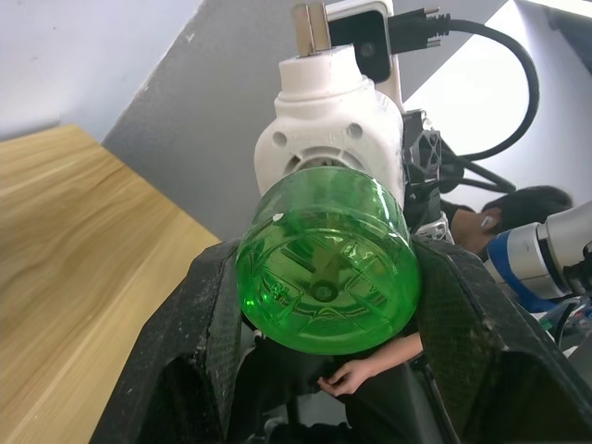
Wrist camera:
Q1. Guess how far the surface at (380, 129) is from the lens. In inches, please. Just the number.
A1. 4.9

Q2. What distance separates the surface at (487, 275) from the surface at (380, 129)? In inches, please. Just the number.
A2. 2.7

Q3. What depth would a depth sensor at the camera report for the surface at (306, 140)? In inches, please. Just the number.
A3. 5.1

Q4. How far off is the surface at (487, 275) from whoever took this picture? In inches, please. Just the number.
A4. 2.8

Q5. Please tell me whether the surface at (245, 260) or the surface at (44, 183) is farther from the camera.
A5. surface at (44, 183)

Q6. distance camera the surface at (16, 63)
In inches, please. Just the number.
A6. 13.4

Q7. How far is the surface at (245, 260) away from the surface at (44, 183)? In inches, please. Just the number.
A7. 15.3

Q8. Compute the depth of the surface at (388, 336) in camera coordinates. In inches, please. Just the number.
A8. 3.7

